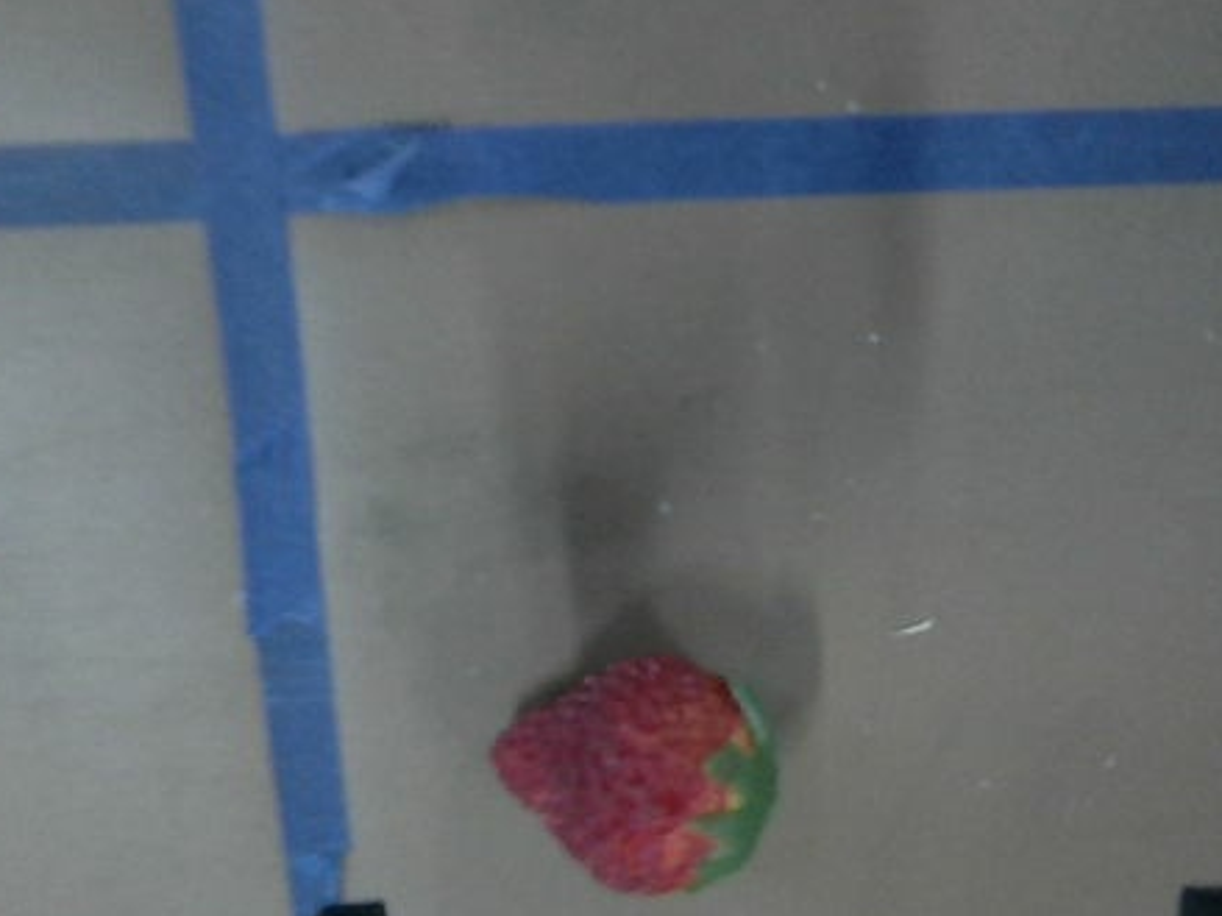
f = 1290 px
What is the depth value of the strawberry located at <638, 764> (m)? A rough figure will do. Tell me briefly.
Looking through the camera, the strawberry located at <638, 764> is about 0.17 m away.
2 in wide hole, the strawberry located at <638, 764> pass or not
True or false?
True.
